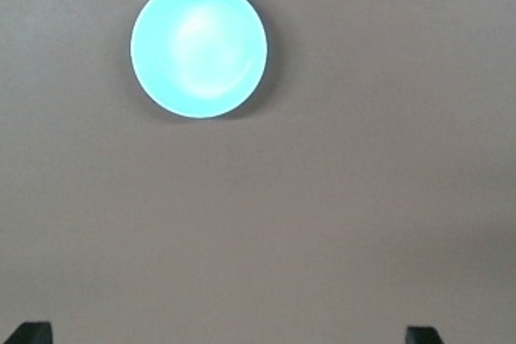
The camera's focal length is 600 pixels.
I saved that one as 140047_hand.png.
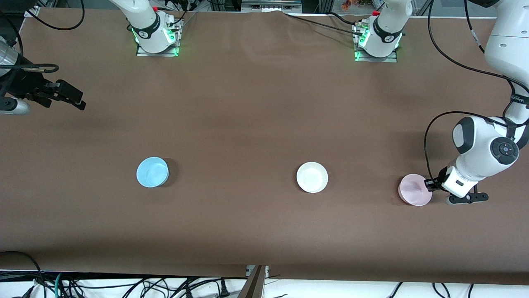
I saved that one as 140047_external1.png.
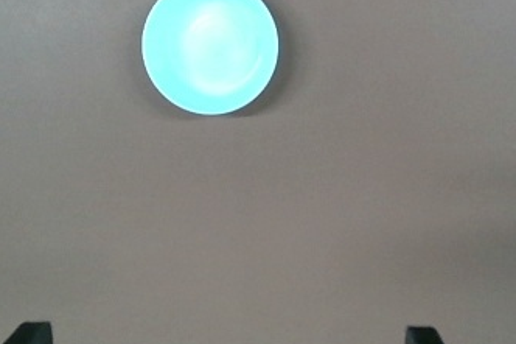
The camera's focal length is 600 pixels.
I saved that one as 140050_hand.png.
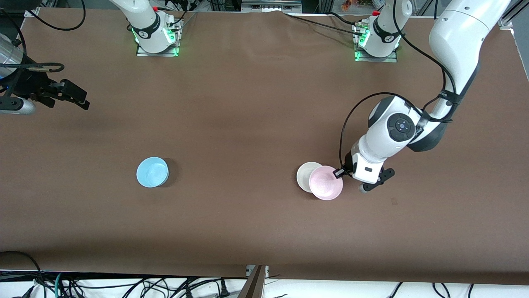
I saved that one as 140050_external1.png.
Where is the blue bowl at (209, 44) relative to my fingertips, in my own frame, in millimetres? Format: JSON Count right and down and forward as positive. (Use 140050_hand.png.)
{"right_mm": -47, "down_mm": -84, "forward_mm": 414}

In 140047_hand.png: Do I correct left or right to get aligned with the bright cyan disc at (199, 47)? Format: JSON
{"value": "left"}

